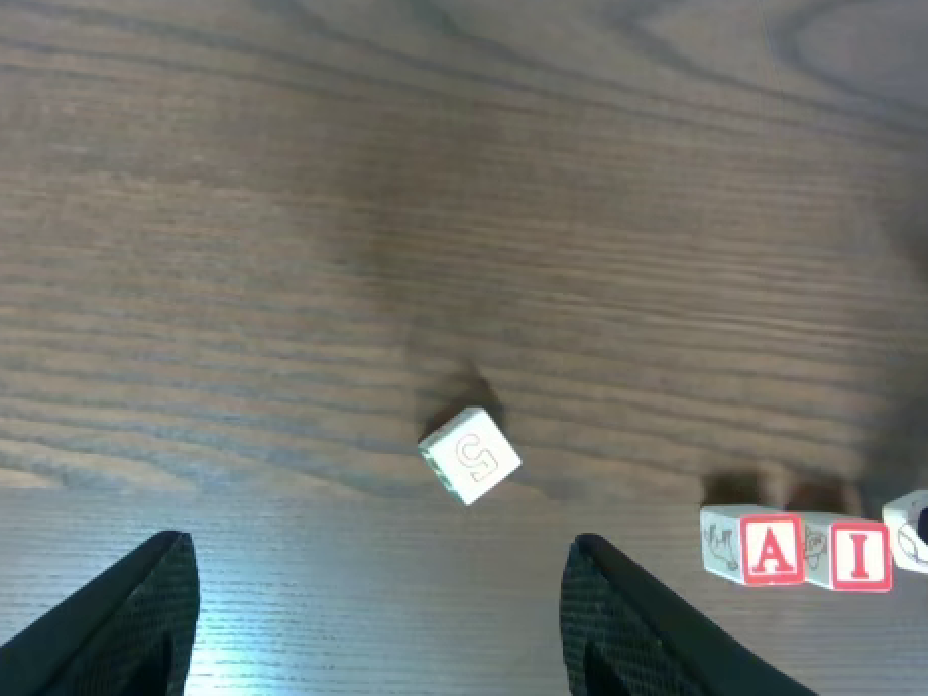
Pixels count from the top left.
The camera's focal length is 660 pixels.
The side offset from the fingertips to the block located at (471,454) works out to 4 cm to the right.
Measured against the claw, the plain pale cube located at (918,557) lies right.
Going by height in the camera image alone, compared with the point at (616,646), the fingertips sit higher.
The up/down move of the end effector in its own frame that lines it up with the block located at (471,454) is 10 cm down.
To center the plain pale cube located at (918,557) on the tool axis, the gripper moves 25 cm to the right and 15 cm down.
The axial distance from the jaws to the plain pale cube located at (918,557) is 15 cm.
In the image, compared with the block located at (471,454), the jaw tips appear lower.
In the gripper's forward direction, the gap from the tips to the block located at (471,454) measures 16 cm.
